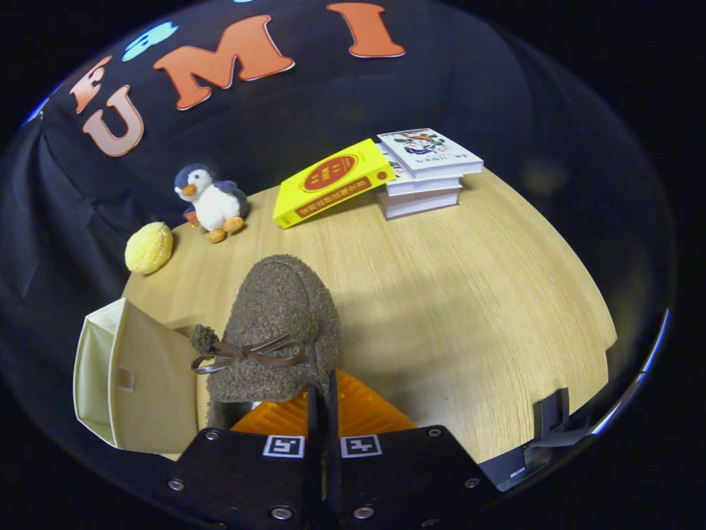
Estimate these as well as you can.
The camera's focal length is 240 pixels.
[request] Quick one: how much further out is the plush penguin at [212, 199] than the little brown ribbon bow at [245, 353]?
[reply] 368 millimetres
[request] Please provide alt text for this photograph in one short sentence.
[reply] A gripper reaches toward a shoe on a table that also holds books, a toy and other items.
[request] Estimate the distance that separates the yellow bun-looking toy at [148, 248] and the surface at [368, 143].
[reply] 643 millimetres
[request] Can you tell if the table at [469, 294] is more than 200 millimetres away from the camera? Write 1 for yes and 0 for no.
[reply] 1
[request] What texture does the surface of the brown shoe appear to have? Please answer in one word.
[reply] Fuzzy
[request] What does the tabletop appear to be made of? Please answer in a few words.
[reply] Light-coloured wood or wood laminate
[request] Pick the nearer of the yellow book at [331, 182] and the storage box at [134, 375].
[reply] the storage box
